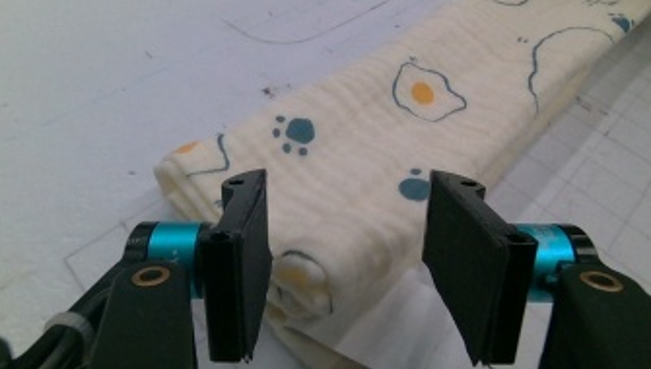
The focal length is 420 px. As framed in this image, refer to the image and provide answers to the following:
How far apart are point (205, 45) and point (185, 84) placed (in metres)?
0.028

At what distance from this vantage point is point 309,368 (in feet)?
0.379

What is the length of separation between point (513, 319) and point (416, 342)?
58 mm

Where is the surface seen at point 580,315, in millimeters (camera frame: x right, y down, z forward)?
(37, 19, 62)

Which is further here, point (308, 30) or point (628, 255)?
point (308, 30)

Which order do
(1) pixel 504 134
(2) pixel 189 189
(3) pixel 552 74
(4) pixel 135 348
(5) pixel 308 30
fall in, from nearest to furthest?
(4) pixel 135 348 < (2) pixel 189 189 < (1) pixel 504 134 < (3) pixel 552 74 < (5) pixel 308 30

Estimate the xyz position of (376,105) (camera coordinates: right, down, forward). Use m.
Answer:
(0.018, -0.029, 0.155)

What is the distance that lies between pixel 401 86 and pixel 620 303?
11.5 cm

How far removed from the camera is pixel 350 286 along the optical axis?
0.351ft

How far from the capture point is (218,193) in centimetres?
10.4

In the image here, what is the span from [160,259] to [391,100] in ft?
0.361

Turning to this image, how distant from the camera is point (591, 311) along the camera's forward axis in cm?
6.2

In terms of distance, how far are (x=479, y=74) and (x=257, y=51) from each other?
9.9cm

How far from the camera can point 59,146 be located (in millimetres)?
148

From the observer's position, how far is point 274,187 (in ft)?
0.390

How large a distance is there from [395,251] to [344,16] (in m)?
0.157

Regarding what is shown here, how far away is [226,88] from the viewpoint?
0.178 metres

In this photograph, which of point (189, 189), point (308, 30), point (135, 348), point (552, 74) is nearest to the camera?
point (135, 348)

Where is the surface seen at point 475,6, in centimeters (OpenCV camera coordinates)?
(7.0, -8.4, 20.1)

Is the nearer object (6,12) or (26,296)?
(26,296)

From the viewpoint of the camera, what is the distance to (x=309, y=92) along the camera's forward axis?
0.152m

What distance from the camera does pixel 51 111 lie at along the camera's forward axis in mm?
158
